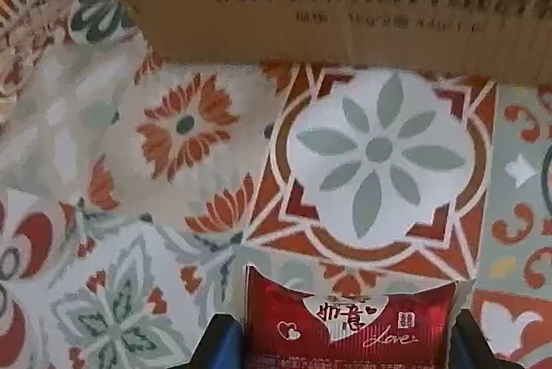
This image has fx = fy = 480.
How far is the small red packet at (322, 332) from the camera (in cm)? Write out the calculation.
Real size ≈ 4.7 cm
Edges: (244, 328), (443, 340)
Apparent size = √((443 - 244)² + (340 - 328)²) = 199 px
Depth = focal length × real size / apparent size = 480 × 4.7 / 199 = 11.3 cm
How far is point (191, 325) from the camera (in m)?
0.177
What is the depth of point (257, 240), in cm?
18.6
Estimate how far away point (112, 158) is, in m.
0.214
